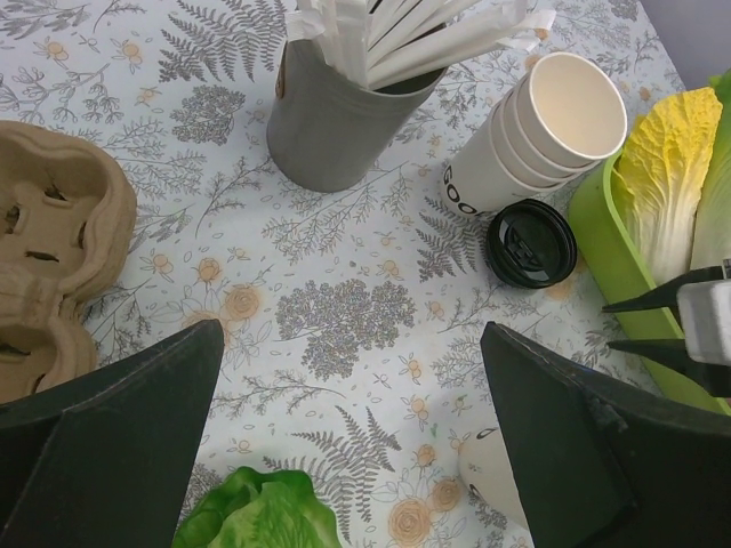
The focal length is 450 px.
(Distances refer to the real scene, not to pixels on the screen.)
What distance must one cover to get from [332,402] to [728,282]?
0.284 metres

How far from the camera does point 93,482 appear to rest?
0.078 metres

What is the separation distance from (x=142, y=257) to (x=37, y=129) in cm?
11.5

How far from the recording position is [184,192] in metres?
0.383

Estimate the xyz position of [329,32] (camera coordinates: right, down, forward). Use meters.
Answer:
(-0.014, -0.127, 0.230)

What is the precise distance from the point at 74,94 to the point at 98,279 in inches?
7.56

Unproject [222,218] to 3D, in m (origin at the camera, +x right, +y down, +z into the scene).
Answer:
(-0.117, -0.052, 0.389)

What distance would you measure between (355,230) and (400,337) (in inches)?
4.30

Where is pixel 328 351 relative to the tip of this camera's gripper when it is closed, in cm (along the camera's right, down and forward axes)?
(-2.3, 4.6, 24.5)

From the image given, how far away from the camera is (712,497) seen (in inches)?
2.23

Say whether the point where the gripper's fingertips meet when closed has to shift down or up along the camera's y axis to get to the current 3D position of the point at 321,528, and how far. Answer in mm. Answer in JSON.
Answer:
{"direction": "down", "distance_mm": 155}

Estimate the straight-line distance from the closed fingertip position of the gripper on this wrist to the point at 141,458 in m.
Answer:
0.073

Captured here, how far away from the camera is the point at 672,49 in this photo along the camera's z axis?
2.149ft

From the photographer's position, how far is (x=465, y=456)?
40.4 centimetres

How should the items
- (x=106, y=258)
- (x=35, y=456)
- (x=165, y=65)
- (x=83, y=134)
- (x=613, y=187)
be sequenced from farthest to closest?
(x=613, y=187), (x=165, y=65), (x=83, y=134), (x=106, y=258), (x=35, y=456)

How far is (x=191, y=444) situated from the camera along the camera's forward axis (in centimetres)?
12.4

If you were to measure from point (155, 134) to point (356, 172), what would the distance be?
0.583ft

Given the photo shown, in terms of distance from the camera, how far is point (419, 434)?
1.328 ft

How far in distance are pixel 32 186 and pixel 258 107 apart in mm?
200

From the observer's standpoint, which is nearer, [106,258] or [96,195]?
[106,258]

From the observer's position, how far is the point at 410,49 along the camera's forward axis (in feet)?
1.009

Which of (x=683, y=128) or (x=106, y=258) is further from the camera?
(x=683, y=128)

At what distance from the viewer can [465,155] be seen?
40.2cm

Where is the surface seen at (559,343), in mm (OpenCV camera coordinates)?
(215, 69, 473)

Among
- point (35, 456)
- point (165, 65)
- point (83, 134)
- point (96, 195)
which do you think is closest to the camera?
point (35, 456)

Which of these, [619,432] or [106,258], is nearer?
[619,432]

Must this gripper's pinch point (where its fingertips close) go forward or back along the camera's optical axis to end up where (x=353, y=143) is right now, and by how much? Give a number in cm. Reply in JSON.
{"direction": "forward", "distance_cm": 19.2}
